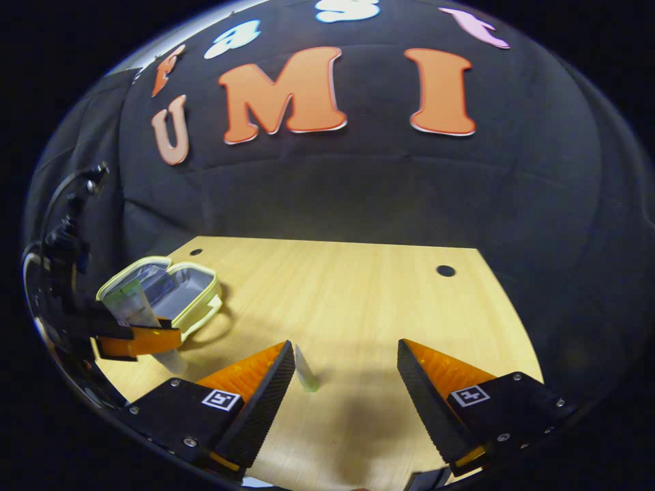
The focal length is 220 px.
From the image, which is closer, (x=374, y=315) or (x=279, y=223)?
(x=374, y=315)

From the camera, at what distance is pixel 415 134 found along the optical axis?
453 mm

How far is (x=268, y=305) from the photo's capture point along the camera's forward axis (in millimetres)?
468

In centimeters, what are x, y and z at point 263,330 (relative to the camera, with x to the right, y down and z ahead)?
(-12.9, 19.0, 39.8)

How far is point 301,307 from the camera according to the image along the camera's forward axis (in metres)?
0.458

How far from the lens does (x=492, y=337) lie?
0.299 m

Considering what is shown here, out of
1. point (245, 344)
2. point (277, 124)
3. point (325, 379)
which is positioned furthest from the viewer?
point (277, 124)

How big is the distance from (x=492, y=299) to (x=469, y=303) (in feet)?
0.243

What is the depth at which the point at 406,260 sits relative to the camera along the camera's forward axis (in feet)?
1.945

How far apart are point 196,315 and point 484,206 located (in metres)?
0.798

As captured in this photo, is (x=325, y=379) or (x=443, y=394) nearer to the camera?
(x=443, y=394)

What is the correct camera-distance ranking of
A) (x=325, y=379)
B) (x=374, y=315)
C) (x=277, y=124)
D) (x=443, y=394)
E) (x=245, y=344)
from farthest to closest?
(x=277, y=124), (x=374, y=315), (x=245, y=344), (x=325, y=379), (x=443, y=394)

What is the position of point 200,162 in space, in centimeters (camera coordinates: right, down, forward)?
(-43.7, -32.4, 61.9)

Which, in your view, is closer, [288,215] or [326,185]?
[326,185]

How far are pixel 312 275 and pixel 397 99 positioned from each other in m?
0.554

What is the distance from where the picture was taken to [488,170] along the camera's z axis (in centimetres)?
45.0

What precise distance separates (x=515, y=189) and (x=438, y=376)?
2.180 ft

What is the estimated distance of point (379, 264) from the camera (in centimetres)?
58.5

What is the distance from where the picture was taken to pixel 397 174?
53.6 cm

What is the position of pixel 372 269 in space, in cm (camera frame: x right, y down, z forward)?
(11.7, 7.0, 57.1)

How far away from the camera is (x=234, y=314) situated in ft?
1.456

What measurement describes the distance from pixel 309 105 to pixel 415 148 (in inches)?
11.60

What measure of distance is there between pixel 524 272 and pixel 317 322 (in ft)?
2.361
